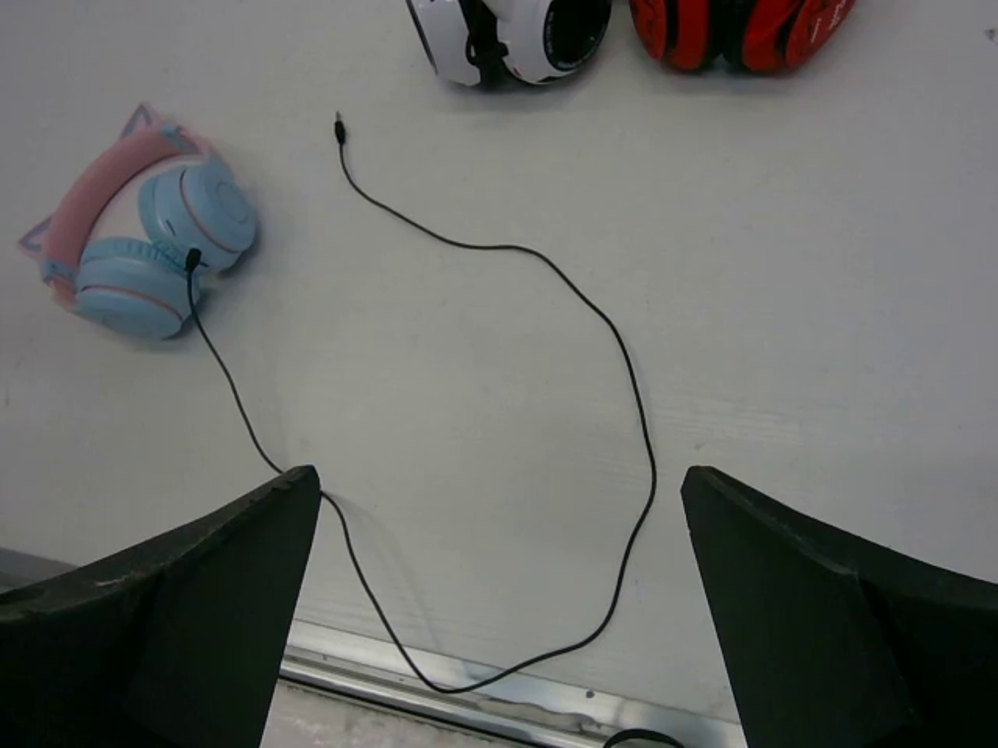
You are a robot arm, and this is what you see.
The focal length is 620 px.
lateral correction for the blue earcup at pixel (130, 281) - Left.
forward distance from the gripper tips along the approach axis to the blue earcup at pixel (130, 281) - 259 mm.
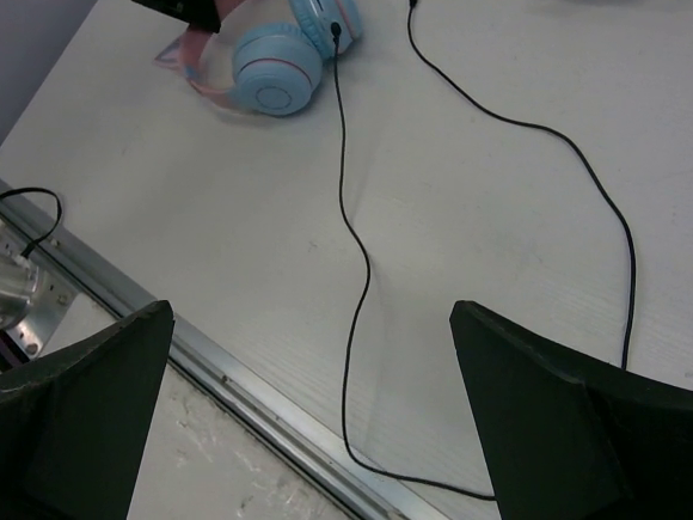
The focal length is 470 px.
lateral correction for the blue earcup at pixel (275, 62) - Left.
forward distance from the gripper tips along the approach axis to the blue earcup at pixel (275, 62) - 300 mm.
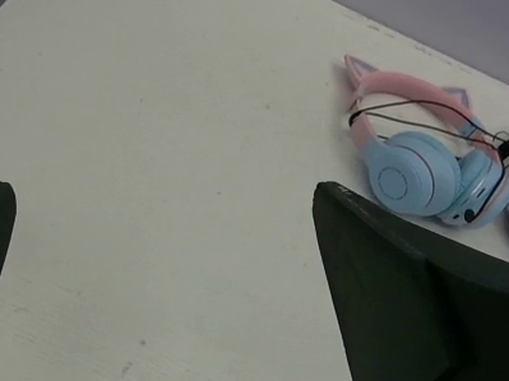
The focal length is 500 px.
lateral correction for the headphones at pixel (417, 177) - Right.
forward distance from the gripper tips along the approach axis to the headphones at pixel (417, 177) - 182 mm.
